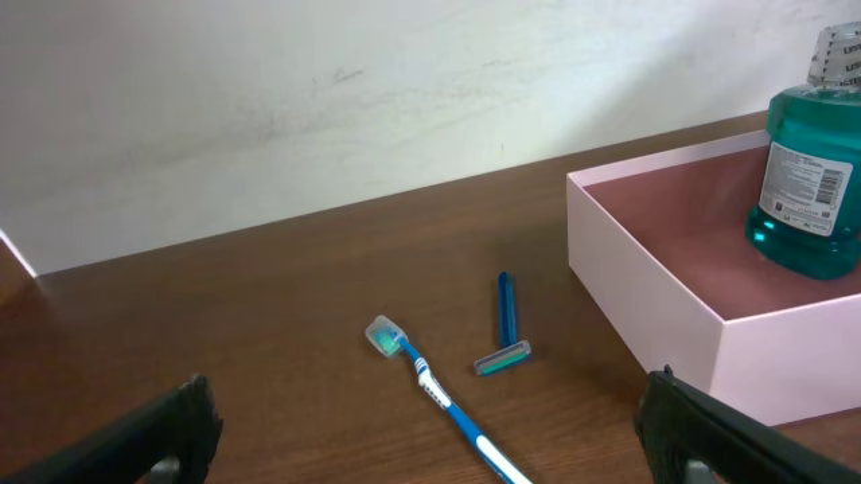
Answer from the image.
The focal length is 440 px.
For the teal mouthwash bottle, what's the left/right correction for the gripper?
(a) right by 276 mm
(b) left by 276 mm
(a) right by 276 mm
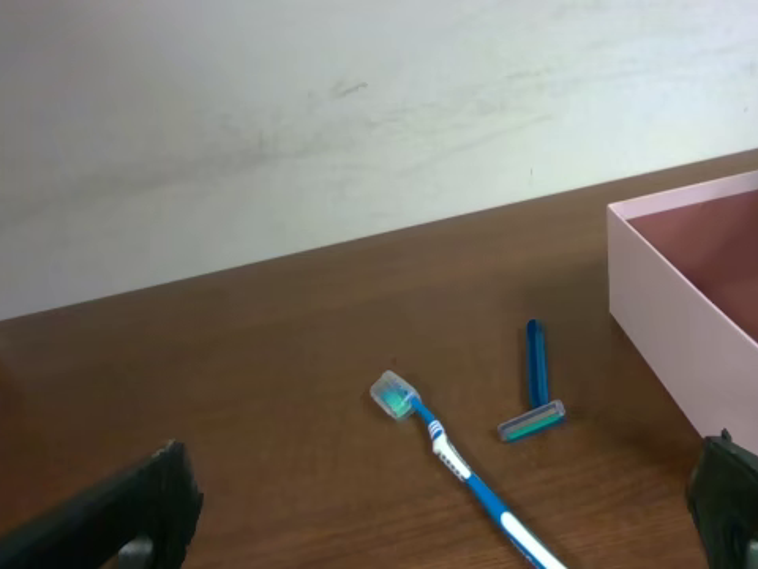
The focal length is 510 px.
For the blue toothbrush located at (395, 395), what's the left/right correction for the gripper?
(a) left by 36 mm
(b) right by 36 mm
(a) left by 36 mm
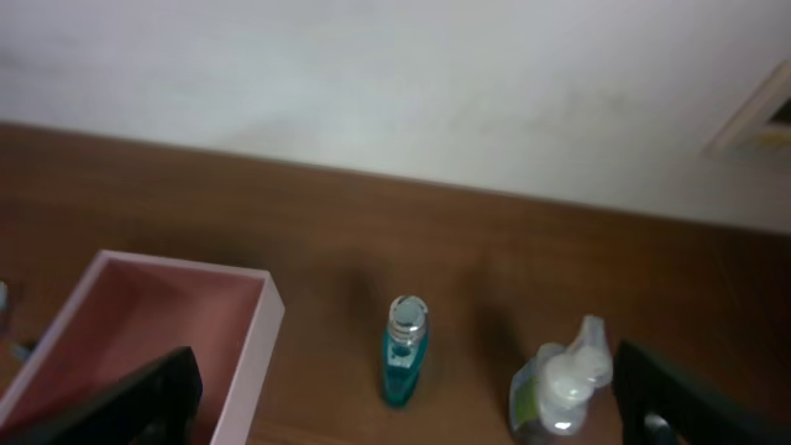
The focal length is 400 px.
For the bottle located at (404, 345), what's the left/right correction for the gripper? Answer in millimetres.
Right by 9 mm
